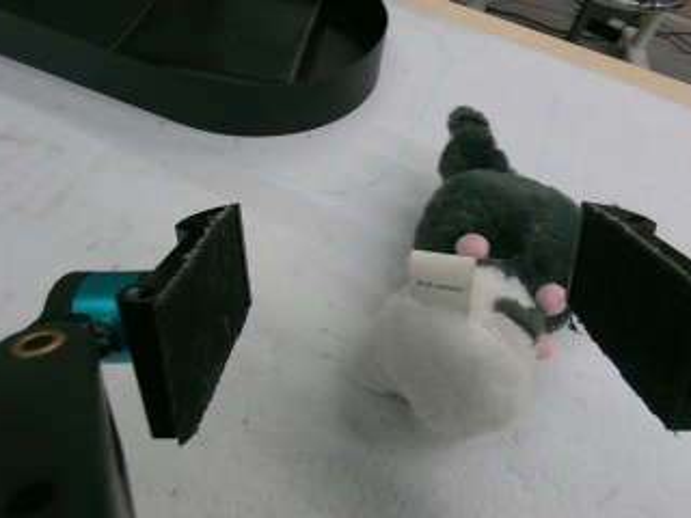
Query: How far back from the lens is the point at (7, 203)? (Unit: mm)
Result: About 199mm.
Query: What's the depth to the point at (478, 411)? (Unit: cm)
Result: Estimated at 12.8cm.
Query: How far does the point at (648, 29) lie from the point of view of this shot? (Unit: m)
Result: That's 1.612m.
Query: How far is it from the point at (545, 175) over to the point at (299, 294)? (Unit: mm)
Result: It comes to 152mm.
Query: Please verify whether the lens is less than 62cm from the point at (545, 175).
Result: yes
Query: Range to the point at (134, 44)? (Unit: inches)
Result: The point at (134, 44) sits about 10.7in away.
